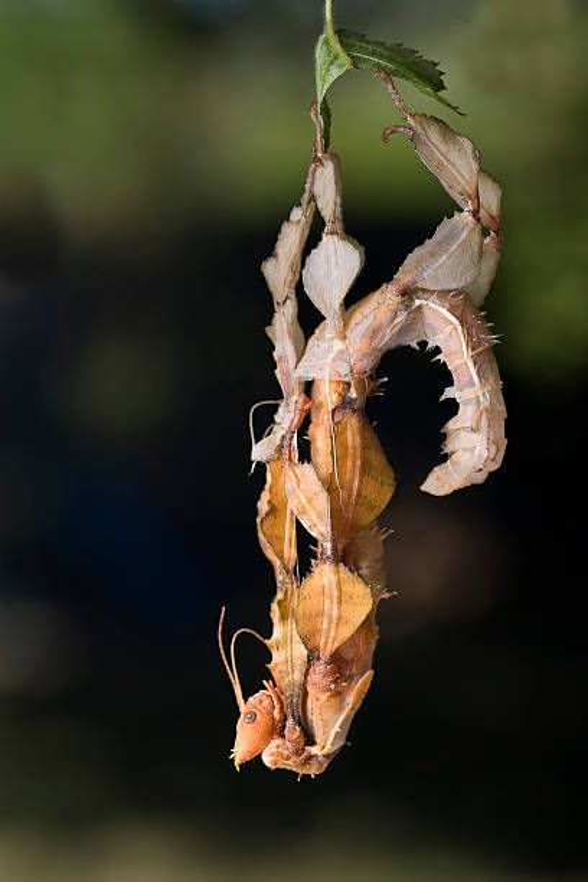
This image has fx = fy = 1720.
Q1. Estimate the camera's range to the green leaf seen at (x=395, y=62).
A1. Approx. 23.3 centimeters

